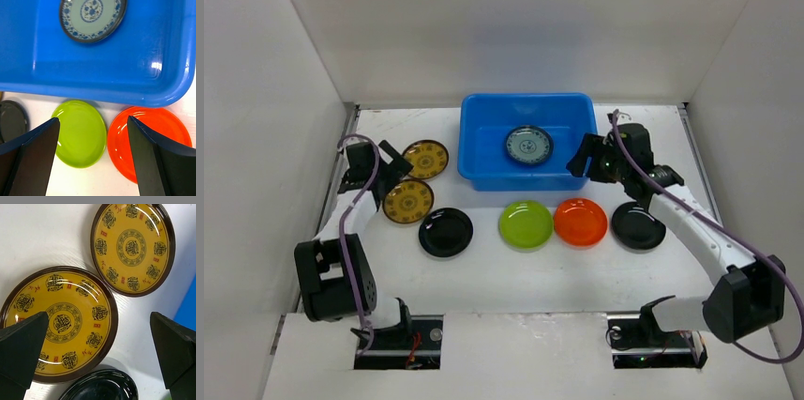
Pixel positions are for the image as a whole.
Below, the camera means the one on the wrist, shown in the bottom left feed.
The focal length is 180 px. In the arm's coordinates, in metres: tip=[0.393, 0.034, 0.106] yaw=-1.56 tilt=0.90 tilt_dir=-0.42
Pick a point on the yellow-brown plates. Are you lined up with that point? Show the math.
Yellow-brown plates: pixel (60, 323)
Where the gripper would land if it went straight down: (70, 302)
Gap right in the image ~ -0.014 m
Gap up in the image ~ -0.026 m
Image right, in the arm's axes = (cos(yaw), sin(yaw)) = (cos(-1.56), sin(-1.56)) = (0.011, -1.000)
Image up, in the arm's axes = (-sin(yaw), cos(yaw)) = (1.000, 0.011)
Move = gap right * image right + gap up * image up = -0.014 * (0.011, -1.000) + (-0.026) * (1.000, 0.011) = (-0.026, 0.014) m
Target = tip + move = (0.393, 0.034) + (-0.026, 0.014) = (0.367, 0.048) m
Length of the move = sqrt((-0.026)**2 + 0.014**2) = 0.030 m
Lined up (within 0.02 m)? 0.030 >= 0.02, so no
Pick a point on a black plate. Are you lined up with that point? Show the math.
Black plate: pixel (98, 388)
Where the gripper would land if it went straight down: (70, 302)
Gap right in the image ~ 0.041 m
Gap up in the image ~ -0.134 m
Image right, in the arm's axes = (cos(yaw), sin(yaw)) = (cos(-1.56), sin(-1.56)) = (0.011, -1.000)
Image up, in the arm's axes = (-sin(yaw), cos(yaw)) = (1.000, 0.011)
Move = gap right * image right + gap up * image up = 0.041 * (0.011, -1.000) + (-0.134) * (1.000, 0.011) = (-0.134, -0.042) m
Target = tip + move = (0.393, 0.034) + (-0.134, -0.042) = (0.259, -0.008) m
Length of the move = sqrt((-0.134)**2 + (-0.042)**2) = 0.140 m
Lined up (within 0.02 m)? 0.140 >= 0.02, so no
